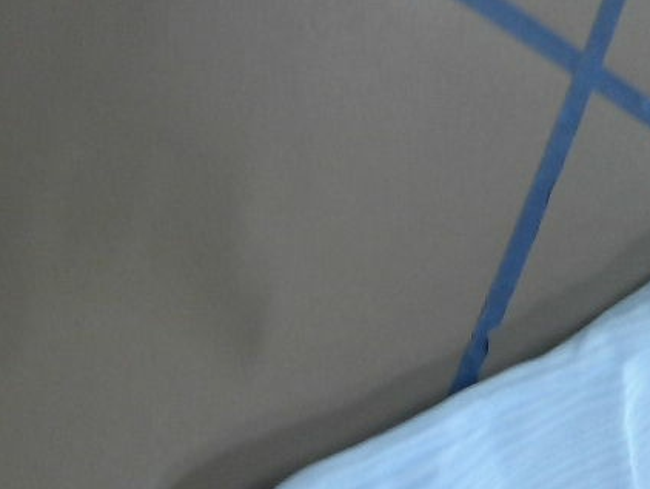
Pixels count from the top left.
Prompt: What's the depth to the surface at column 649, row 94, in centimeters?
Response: 27.2

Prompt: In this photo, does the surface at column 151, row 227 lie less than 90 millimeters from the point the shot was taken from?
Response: no

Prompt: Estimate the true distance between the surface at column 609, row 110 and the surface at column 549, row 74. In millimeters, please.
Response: 30

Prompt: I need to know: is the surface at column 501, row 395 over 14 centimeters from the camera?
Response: yes

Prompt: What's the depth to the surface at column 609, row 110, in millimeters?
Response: 265

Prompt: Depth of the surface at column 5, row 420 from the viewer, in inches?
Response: 7.1

